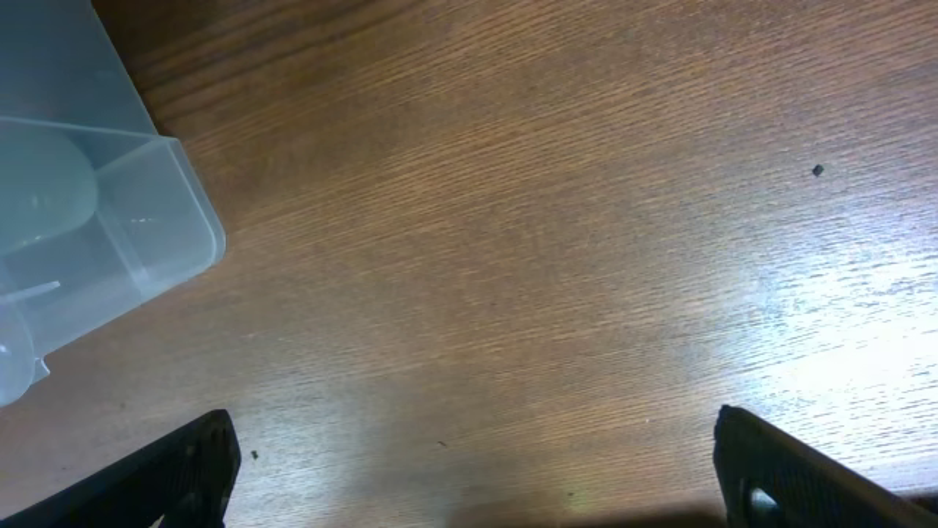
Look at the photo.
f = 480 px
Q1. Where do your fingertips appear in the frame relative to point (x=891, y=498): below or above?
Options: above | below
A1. above

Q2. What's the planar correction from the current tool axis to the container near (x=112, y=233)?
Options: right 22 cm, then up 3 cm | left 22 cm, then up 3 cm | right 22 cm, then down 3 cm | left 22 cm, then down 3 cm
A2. left 22 cm, then down 3 cm

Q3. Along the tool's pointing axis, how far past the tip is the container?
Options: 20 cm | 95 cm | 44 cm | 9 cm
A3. 20 cm

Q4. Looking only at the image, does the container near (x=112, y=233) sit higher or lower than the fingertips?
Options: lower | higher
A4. higher

